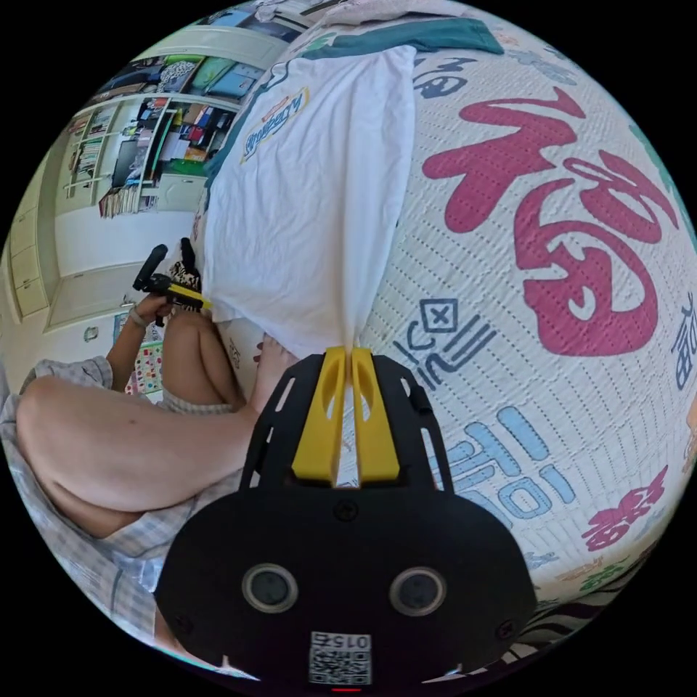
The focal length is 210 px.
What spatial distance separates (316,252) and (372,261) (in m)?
0.074

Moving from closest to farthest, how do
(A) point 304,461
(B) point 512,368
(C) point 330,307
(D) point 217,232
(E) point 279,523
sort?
(E) point 279,523 < (A) point 304,461 < (B) point 512,368 < (C) point 330,307 < (D) point 217,232

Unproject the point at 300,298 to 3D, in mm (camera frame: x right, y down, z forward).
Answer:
(-55, -65, 230)

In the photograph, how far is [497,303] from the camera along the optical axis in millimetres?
113

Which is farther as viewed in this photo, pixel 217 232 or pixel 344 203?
pixel 217 232

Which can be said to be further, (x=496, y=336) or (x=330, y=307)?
(x=330, y=307)

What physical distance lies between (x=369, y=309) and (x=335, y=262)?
0.197 ft

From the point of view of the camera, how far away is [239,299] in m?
0.329

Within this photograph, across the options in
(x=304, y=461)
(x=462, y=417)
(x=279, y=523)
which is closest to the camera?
(x=279, y=523)

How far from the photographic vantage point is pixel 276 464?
0.197ft

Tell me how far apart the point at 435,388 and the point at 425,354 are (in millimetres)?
29

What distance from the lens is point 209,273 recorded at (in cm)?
42.2

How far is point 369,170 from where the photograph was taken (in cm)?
13.7

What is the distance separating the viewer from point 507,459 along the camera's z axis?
0.121 meters

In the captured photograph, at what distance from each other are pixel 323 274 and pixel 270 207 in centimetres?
15.7

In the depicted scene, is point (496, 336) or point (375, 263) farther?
point (375, 263)

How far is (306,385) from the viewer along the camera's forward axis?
9.0 cm

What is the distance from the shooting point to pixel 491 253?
10.7cm

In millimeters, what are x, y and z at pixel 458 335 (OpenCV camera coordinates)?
(80, -13, 136)

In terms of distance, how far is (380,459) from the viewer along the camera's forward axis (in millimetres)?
62

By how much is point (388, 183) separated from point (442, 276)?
0.093 m

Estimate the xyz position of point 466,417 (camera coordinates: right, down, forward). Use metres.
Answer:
(0.093, 0.050, 0.141)

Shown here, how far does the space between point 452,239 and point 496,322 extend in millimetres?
66
